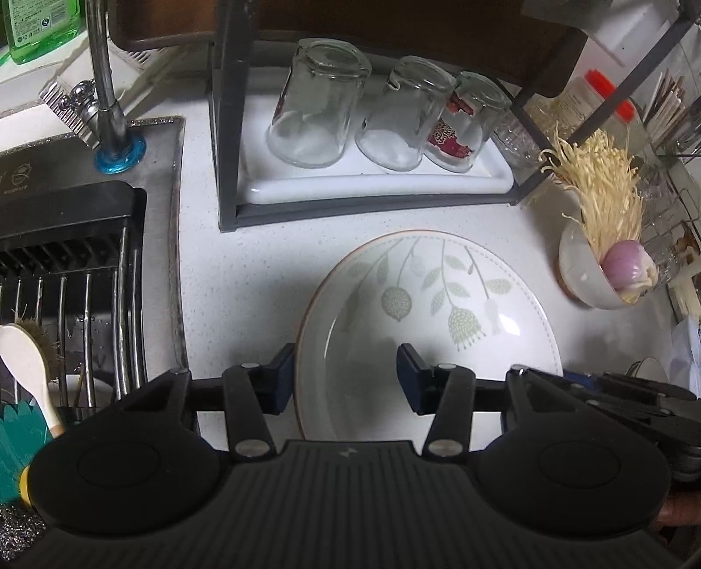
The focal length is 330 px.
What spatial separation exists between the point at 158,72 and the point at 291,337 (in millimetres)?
238

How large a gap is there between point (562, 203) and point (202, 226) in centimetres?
41.7

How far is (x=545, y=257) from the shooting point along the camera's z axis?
297 millimetres

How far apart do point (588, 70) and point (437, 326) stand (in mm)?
425

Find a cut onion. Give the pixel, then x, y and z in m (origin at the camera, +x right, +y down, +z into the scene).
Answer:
[626, 262], at (0.235, -0.010, 0.203)

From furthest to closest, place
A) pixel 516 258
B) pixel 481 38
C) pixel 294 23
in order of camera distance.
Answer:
1. pixel 516 258
2. pixel 481 38
3. pixel 294 23

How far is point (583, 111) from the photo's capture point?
315 mm

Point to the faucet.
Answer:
[102, 79]

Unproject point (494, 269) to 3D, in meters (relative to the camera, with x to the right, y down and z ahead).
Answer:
(0.105, -0.004, 0.220)

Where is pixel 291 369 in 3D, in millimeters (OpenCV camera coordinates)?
(-23, 38, 128)

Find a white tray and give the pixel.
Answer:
[376,184]

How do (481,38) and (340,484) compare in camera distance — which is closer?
(340,484)

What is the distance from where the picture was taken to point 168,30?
137 millimetres

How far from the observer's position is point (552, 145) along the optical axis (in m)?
0.236

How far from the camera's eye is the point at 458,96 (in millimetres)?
235

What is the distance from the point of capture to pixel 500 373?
214mm

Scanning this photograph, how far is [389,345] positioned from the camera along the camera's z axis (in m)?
0.198

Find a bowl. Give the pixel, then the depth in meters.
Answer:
(587,280), 0.236 meters

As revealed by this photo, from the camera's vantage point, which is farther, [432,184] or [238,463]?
[432,184]

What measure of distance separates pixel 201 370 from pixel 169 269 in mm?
63

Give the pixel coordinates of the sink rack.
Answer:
(70,272)

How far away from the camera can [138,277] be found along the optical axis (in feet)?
0.562
